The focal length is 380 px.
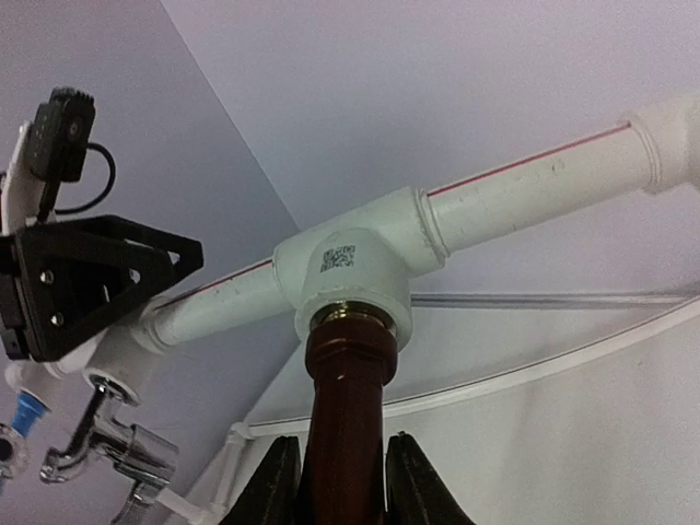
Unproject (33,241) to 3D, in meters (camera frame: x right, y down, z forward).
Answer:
(-0.146, -0.010, 0.137)

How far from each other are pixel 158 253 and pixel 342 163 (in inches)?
20.42

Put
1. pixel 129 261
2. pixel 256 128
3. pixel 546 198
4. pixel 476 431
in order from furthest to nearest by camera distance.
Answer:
pixel 256 128, pixel 476 431, pixel 129 261, pixel 546 198

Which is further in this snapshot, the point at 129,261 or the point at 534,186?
the point at 129,261

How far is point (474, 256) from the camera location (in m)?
0.62

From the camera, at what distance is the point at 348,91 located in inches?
21.26

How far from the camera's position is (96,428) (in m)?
0.16

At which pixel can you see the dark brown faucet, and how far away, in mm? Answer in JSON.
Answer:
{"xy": [348, 377], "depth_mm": 92}

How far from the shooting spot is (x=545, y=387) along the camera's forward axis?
16.96 inches

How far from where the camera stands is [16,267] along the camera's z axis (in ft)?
0.46

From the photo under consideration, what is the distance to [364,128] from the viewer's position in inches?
22.59

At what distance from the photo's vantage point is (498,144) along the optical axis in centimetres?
47.3

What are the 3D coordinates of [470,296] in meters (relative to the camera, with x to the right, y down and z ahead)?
(0.236, 0.062, 0.663)

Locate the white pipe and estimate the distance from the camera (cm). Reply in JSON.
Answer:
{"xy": [525, 181], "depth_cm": 11.2}

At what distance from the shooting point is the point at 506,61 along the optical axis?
0.39 m

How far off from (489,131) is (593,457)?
17.09 inches

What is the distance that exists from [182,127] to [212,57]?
5.95 inches

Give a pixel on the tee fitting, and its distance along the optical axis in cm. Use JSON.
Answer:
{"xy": [350, 257], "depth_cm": 11.8}

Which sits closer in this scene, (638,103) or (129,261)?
(129,261)

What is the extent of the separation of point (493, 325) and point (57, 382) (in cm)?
58.7
